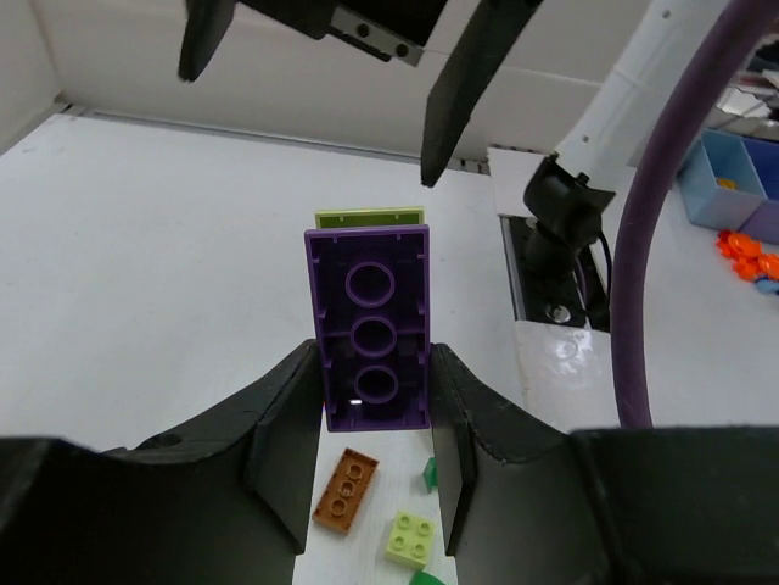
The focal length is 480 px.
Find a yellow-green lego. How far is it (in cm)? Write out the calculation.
Location: (409, 545)
Endpoints: (390, 535), (432, 547)
Size in the image = sqrt((432 - 390)^2 + (547 - 535)^2) = 44 px
True size: about 3.3 cm
Distance = focal length * true size / size in the image = 480 * 3.3 / 44 = 36.0 cm
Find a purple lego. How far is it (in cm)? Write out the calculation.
Location: (369, 273)
Endpoints: (316, 330), (429, 326)
Size in the image = sqrt((429 - 316)^2 + (330 - 326)^2) = 113 px
True size: about 3.1 cm
Distance = focal length * true size / size in the image = 480 * 3.1 / 113 = 13.2 cm
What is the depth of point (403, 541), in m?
0.357
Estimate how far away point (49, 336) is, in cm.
45.8
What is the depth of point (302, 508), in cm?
11.0
